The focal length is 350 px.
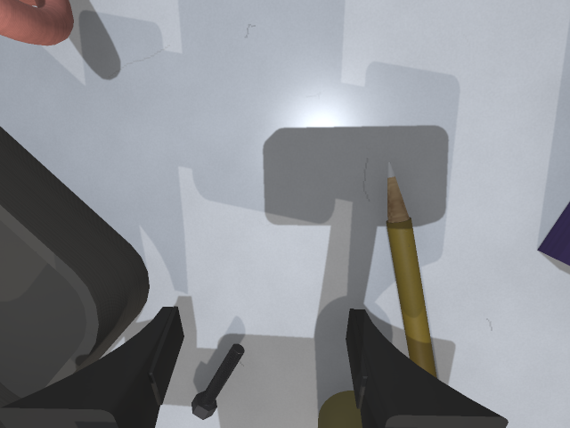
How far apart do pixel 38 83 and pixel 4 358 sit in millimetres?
129

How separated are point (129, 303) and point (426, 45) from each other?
14.7cm

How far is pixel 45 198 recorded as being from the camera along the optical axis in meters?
0.136

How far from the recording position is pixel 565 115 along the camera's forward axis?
0.400 ft

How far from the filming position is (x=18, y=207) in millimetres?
122

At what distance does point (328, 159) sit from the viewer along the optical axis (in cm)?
13.5

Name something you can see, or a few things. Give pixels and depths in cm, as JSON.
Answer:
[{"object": "bolt", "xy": [208, 396], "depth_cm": 15.1}, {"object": "pen", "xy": [408, 277], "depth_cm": 12.9}]

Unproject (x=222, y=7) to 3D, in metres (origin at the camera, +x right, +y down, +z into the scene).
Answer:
(-0.023, -0.077, 0.131)

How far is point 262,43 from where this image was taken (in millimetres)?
131

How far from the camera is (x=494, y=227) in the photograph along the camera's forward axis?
131mm

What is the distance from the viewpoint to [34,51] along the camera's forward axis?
14.3 cm

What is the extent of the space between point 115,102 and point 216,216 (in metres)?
0.062

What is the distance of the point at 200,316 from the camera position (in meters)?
0.153

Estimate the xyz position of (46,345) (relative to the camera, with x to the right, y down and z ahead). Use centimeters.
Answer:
(-11.1, 6.1, 16.3)

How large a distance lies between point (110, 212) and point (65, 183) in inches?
0.92
